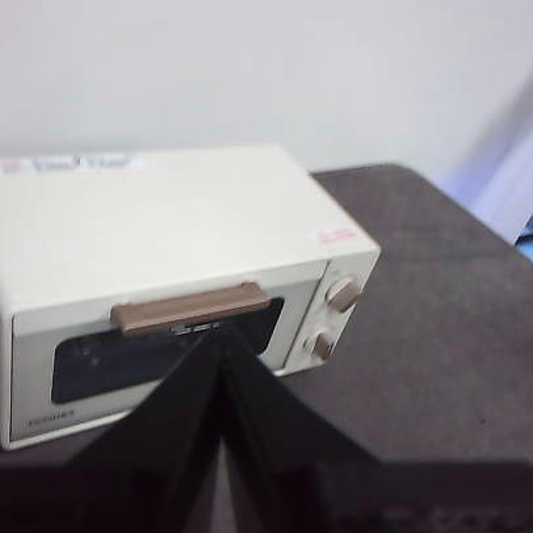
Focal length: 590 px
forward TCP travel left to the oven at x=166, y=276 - 33.9cm.
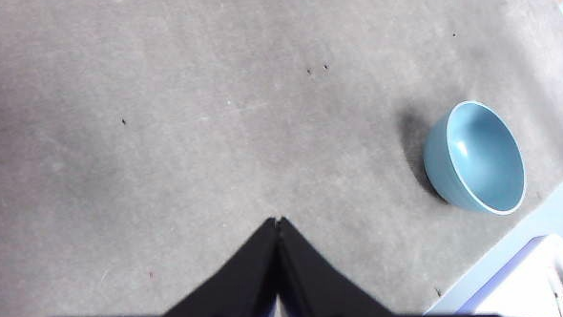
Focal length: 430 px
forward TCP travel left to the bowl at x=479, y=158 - 35.8cm.
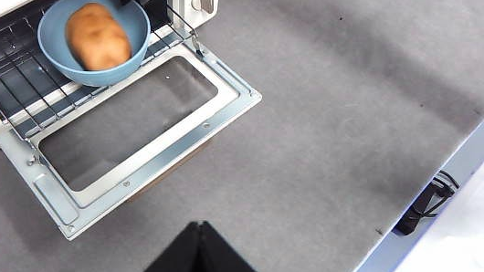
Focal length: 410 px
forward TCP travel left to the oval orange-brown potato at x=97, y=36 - 35.8cm.
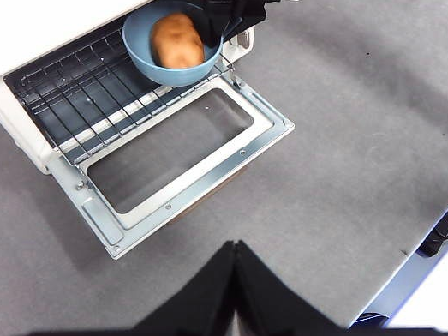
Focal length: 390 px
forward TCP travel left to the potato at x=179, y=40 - 38.8cm.
